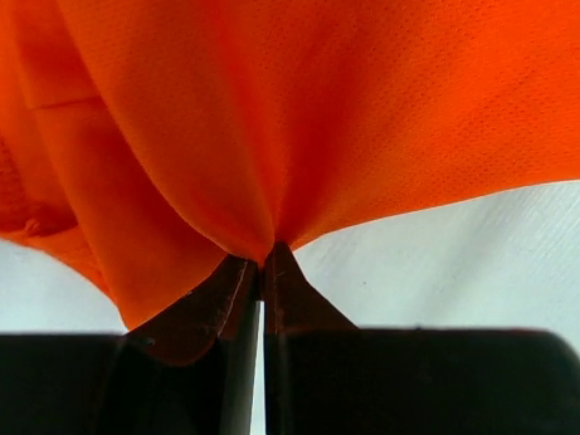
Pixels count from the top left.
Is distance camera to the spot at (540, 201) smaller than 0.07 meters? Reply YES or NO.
NO.
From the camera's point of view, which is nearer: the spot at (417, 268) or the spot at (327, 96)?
spot at (327, 96)
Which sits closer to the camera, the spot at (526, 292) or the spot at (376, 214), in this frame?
spot at (376, 214)
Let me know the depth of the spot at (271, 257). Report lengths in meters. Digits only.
0.127
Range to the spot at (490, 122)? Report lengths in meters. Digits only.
0.138
